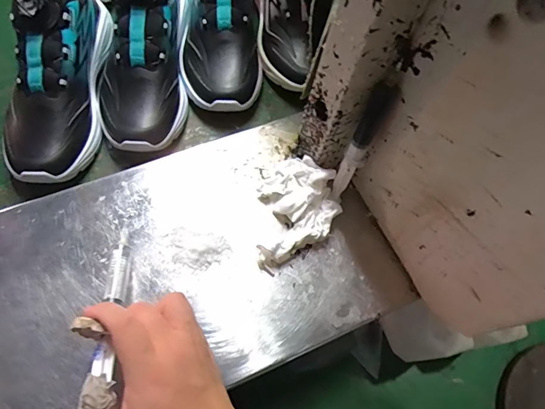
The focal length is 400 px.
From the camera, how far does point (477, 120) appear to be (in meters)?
0.258

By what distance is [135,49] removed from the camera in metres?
0.408

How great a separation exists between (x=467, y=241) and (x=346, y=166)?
0.394ft

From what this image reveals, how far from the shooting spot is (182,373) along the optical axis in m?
0.279

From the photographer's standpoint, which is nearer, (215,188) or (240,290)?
(240,290)

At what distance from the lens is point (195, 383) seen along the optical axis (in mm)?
282

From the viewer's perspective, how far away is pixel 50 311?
0.343 metres

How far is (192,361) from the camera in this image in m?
0.290

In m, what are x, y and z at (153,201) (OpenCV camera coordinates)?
(-0.122, -0.003, 0.402)

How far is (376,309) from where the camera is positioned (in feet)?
1.253

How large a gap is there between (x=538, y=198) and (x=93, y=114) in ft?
1.369

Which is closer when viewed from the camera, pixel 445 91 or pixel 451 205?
pixel 445 91

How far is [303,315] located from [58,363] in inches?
8.55

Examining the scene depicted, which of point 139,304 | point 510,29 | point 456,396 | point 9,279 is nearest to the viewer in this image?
point 510,29

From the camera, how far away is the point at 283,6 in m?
0.477

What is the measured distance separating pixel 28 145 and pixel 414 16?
374 mm

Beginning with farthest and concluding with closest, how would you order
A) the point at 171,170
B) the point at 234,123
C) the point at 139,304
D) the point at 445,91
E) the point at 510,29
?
the point at 234,123, the point at 171,170, the point at 139,304, the point at 445,91, the point at 510,29

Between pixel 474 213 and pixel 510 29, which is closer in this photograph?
pixel 510 29

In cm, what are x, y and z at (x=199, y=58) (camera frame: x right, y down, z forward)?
(-8.6, -17.1, 46.2)

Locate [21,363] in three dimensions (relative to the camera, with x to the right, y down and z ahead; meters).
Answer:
(-0.212, 0.134, 0.324)

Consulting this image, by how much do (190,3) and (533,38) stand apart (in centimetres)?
40.6

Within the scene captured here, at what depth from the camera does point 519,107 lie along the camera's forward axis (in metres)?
0.227

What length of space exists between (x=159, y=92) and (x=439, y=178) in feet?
0.971
